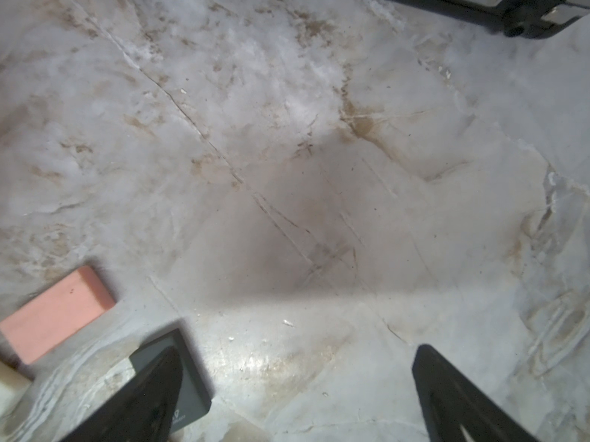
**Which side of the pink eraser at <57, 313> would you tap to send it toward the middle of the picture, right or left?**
left

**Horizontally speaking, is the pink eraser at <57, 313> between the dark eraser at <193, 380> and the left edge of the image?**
yes

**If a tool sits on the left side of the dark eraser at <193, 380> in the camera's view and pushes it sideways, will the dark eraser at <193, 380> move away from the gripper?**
no

